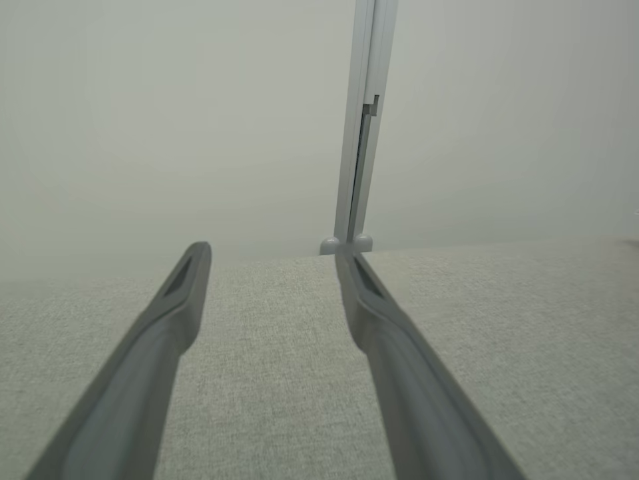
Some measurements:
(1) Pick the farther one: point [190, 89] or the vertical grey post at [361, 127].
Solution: The vertical grey post at [361, 127].
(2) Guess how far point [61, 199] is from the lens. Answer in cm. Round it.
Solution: 48 cm.
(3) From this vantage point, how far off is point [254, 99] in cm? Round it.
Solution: 49 cm.
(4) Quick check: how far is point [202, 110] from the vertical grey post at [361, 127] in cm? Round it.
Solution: 27 cm.
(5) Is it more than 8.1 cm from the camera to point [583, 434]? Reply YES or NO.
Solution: YES.
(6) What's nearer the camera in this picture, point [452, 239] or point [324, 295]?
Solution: Point [324, 295].
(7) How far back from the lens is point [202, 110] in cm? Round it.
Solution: 48 cm.
